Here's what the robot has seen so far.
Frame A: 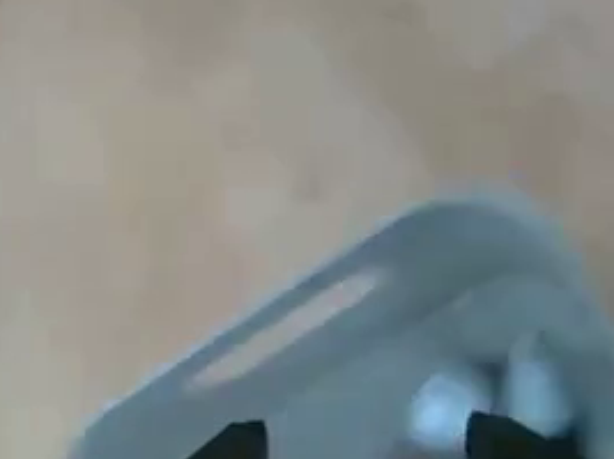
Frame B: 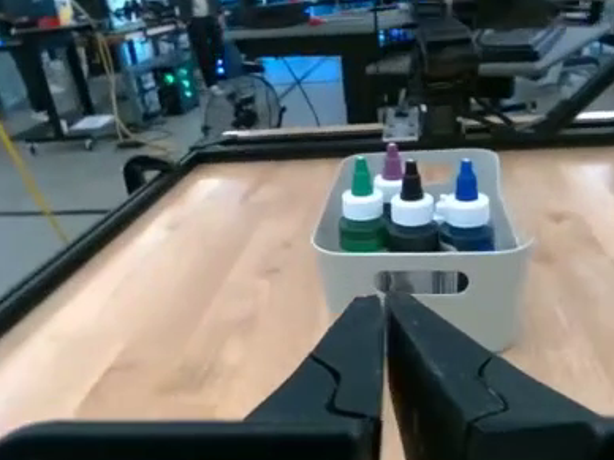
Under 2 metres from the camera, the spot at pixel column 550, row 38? Yes
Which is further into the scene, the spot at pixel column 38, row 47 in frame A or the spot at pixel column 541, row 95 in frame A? The spot at pixel column 38, row 47 in frame A
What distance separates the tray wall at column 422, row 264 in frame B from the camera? 0.308 metres
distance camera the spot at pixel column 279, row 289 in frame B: 0.445 metres
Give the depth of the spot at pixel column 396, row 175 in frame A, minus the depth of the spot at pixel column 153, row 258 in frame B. -0.300 metres
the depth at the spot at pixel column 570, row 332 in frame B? 0.348 metres
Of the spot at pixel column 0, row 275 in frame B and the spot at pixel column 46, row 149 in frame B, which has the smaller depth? The spot at pixel column 0, row 275 in frame B
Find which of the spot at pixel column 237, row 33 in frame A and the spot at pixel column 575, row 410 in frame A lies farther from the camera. The spot at pixel column 237, row 33 in frame A
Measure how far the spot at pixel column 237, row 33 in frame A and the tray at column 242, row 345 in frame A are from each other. 0.106 metres
